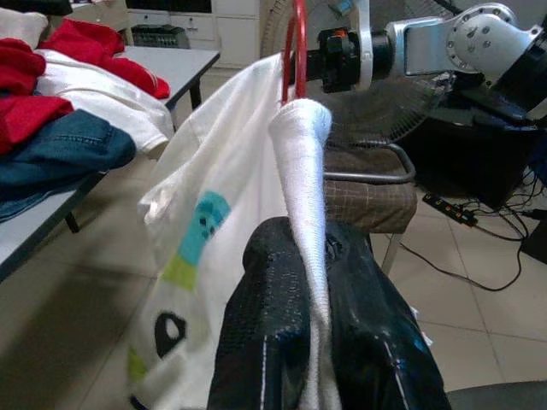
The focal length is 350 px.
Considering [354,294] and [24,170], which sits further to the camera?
[24,170]

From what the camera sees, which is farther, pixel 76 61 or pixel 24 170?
pixel 76 61

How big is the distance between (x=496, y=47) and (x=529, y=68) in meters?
0.034

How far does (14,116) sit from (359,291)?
47.2cm

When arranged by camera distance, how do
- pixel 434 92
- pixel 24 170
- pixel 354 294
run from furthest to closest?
pixel 434 92, pixel 24 170, pixel 354 294

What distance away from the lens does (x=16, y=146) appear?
0.387 m

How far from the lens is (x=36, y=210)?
1.301ft

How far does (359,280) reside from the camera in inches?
2.58

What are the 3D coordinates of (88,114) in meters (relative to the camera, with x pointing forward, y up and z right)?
(0.437, 0.116, -0.240)

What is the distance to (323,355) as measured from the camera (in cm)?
6.5

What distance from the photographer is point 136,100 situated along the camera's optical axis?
1.962 ft

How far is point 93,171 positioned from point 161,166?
0.101 meters

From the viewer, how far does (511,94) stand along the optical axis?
1.047ft

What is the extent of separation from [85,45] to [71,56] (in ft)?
0.146

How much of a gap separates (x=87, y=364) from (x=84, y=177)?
76.6 cm

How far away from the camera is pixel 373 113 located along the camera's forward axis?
0.928 m

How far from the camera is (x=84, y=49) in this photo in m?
0.625

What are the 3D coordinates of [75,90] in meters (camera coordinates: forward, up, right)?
(0.514, 0.173, -0.302)

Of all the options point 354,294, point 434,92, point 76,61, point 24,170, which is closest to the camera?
point 354,294

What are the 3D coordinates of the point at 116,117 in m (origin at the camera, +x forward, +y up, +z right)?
(0.510, 0.131, -0.238)

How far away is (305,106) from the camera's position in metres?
0.089

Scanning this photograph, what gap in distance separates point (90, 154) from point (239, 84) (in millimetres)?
230

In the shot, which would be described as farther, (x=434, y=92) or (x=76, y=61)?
(x=434, y=92)
